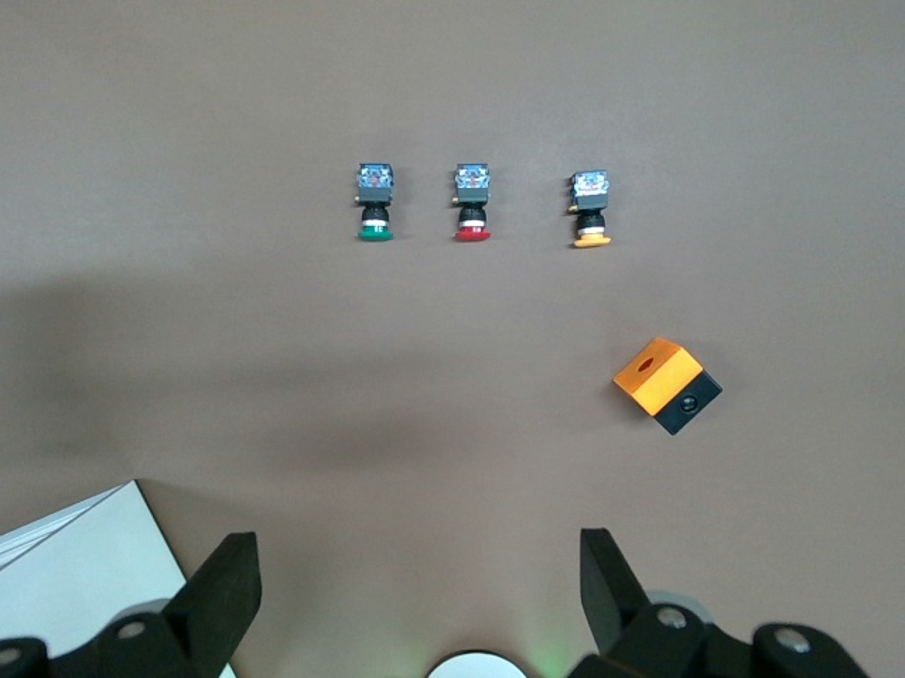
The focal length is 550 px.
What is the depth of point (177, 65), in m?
0.586
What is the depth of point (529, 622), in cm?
68.8
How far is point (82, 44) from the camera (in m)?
0.584
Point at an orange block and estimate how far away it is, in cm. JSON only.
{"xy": [661, 370], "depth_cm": 55.8}
